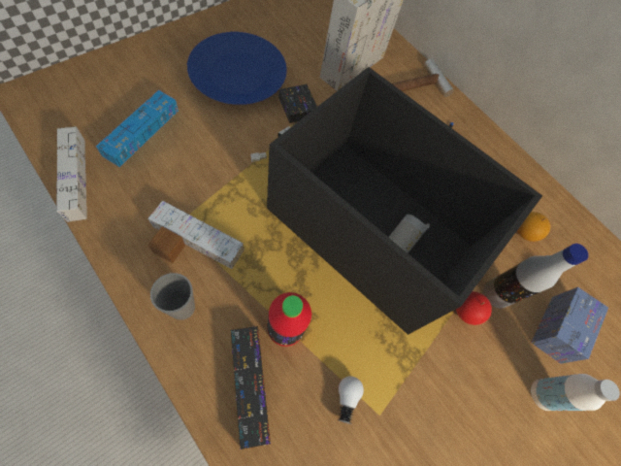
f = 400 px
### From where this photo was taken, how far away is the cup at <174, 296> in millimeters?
722mm

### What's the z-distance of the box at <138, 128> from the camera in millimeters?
837mm

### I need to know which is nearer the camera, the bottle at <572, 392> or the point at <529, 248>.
the bottle at <572, 392>

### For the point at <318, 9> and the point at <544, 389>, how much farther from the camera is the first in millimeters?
409mm

